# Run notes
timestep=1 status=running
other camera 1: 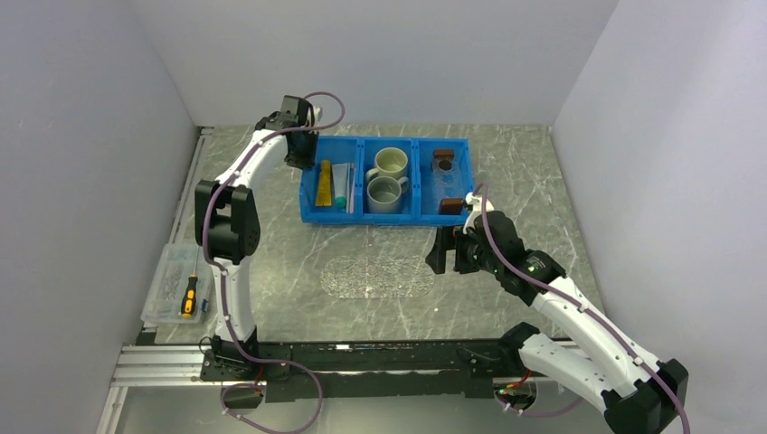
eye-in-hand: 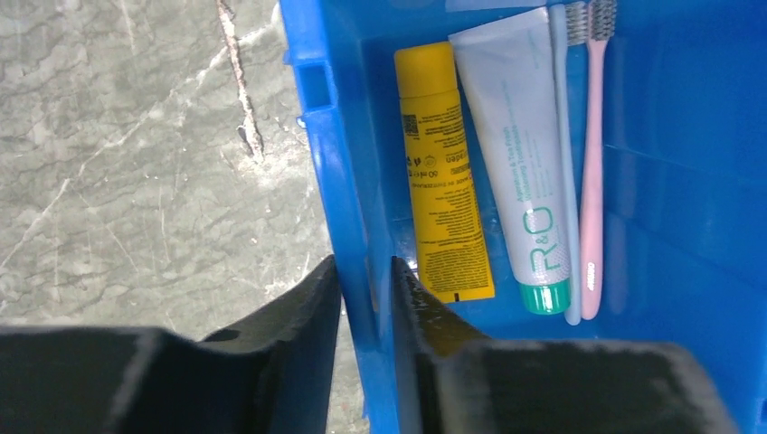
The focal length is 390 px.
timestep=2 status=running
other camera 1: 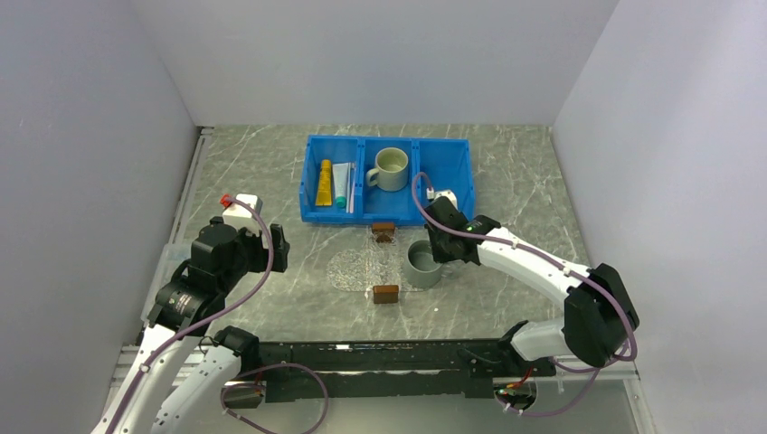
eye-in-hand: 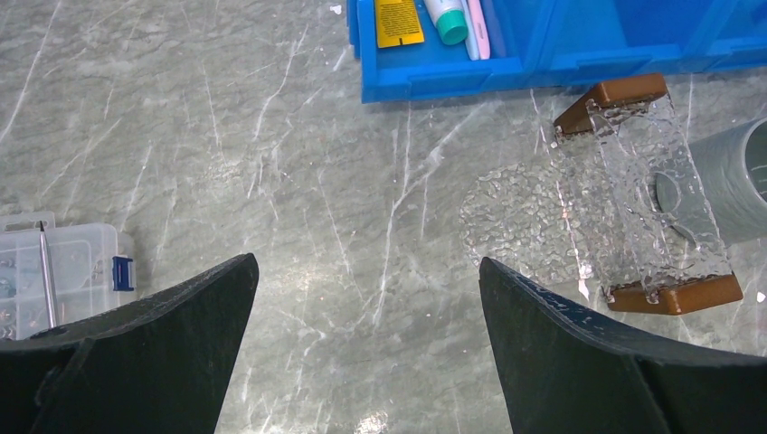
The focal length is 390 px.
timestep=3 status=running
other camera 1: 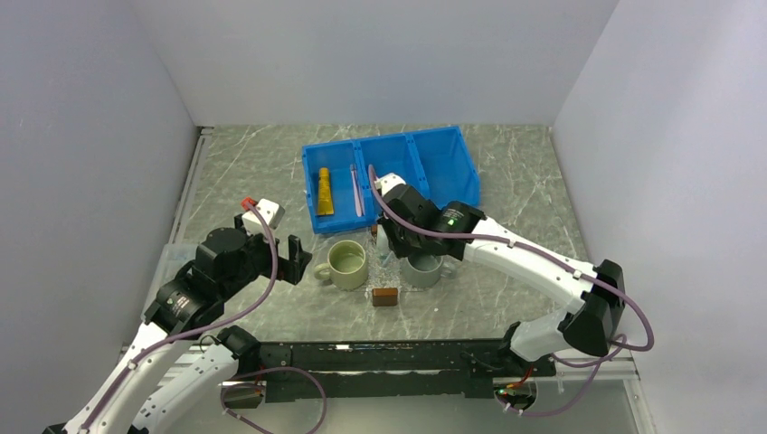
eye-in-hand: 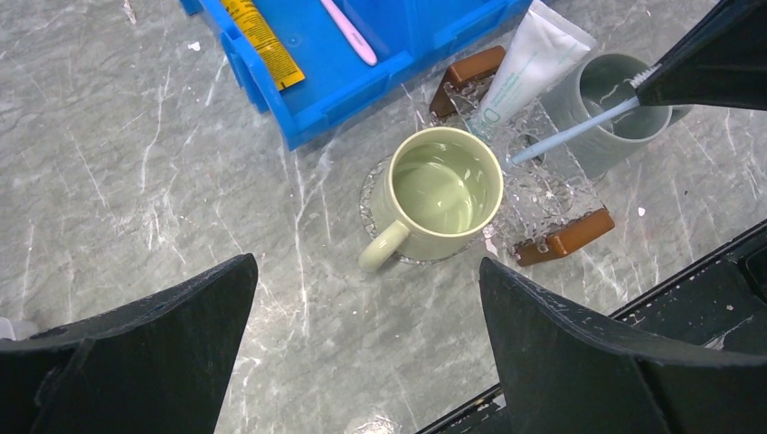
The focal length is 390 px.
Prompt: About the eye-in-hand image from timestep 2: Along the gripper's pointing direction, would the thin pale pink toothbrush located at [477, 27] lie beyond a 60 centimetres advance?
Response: no

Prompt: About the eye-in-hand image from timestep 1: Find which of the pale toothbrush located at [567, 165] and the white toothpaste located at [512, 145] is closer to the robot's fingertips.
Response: white toothpaste

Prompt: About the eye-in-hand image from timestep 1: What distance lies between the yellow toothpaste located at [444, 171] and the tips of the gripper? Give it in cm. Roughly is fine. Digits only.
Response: 8

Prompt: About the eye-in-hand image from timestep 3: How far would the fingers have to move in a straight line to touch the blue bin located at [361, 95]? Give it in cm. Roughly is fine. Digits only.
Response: 25

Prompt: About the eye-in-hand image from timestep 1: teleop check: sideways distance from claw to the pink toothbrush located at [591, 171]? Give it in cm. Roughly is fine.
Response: right by 12

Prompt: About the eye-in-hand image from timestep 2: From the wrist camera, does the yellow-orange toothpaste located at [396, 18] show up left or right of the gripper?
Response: right

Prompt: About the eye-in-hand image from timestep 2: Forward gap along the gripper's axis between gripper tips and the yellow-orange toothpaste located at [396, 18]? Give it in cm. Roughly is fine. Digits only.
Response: 32

